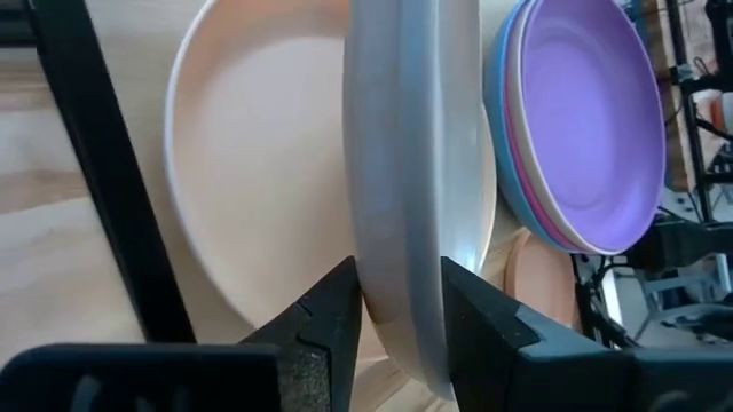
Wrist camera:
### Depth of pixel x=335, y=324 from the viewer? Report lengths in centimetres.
6.6 cm

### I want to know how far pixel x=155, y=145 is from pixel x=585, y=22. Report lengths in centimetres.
34.0 cm

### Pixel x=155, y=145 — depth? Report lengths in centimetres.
26.6 cm

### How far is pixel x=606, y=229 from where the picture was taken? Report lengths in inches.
10.9 in

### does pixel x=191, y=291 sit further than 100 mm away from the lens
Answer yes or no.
yes

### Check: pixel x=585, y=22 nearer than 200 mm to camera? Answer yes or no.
no

